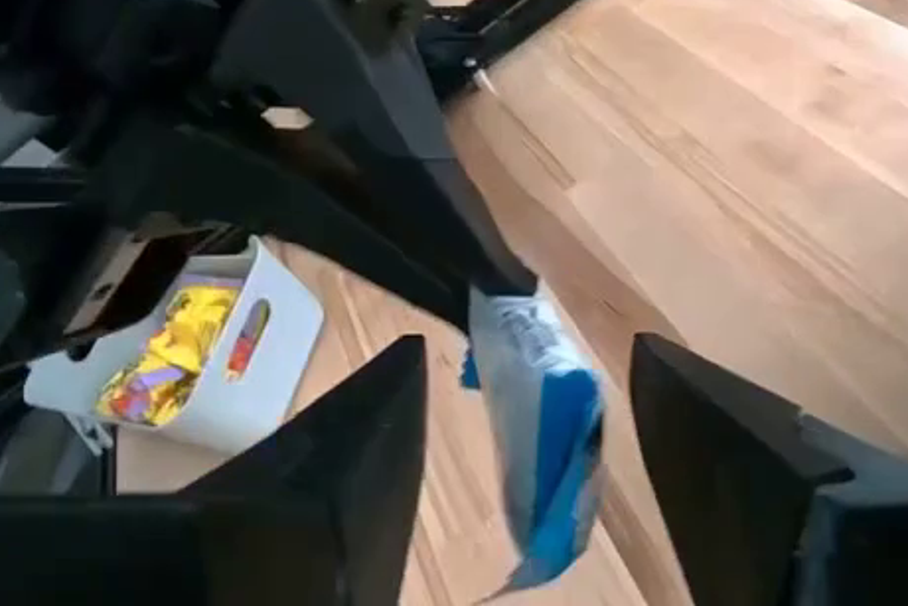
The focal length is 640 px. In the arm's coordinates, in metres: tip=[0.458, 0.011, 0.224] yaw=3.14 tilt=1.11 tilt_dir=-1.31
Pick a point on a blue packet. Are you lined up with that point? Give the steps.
Blue packet: pixel (529, 370)
Going straight down, the gripper lands at: (540, 358)
Offset right in the image ≈ 0.004 m
Offset up in the image ≈ -0.009 m
Image right, in the arm's axes = (cos(yaw), sin(yaw)) = (cos(3.14), sin(3.14)) = (-1.000, 0.002)
Image up, in the arm's axes = (-sin(yaw), cos(yaw)) = (-0.002, -1.000)
Move = offset right × image right + offset up × image up = 0.004 × (-1.000, 0.002) + (-0.009) × (-0.002, -1.000) = (-0.004, 0.009) m
New position = tip + move = (0.458, 0.011) + (-0.004, 0.009) = (0.454, 0.020) m
Distance to move = √((-0.004)² + 0.009²) = 0.010 m
Lined up (within 0.02 m)? 0.010 < 0.02, so yes
